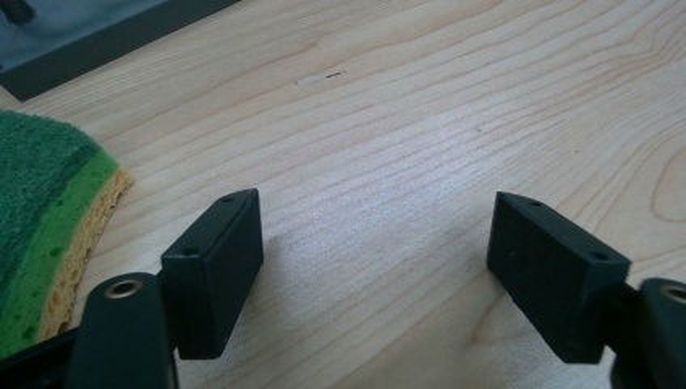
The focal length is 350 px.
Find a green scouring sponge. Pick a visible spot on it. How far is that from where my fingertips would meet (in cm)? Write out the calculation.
Where the fingertips would meet: at (373, 218), depth ≈ 11.4 cm
Green scouring sponge: at (65, 182), depth ≈ 9.4 cm
Forward = object depth - fingertip depth = 9.4 - 11.4 = -2.0 cm
Right of the fingertips ≈ -8.4 cm
Down from the fingertips ≈ -1.1 cm
Distance = √(forward² + right² + down²) = √((-2.0)² + (-8.4)² + (-1.1)²) = 8.7 cm
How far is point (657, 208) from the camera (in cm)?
11.6
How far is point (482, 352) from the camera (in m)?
0.094
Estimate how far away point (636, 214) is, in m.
0.115
